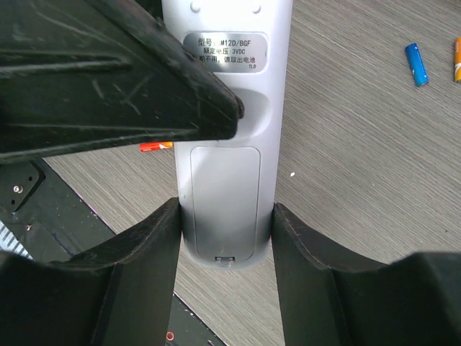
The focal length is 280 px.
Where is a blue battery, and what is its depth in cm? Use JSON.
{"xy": [413, 55], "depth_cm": 27.9}
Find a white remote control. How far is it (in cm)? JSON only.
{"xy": [239, 37], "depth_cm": 9.0}
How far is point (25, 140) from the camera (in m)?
0.079
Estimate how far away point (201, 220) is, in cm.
12.4
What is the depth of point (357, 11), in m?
0.302
